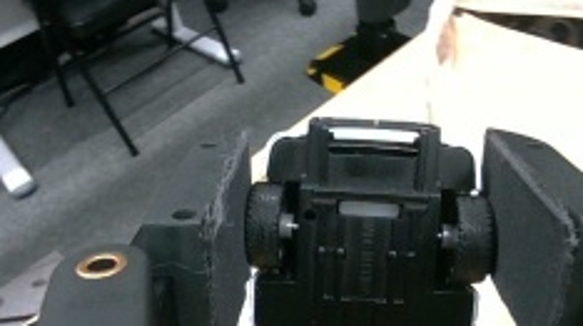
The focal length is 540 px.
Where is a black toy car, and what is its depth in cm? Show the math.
Location: (369, 225)
Endpoints: (255, 288), (472, 288)
Apparent span = 472 - 255 = 217 px
Actual span ≈ 4.3 cm
Depth = focal length × actual span / apparent span = 540 × 4.3 / 217 = 10.7 cm
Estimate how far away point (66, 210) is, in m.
1.496
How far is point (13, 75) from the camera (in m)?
1.932
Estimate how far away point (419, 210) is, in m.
0.103
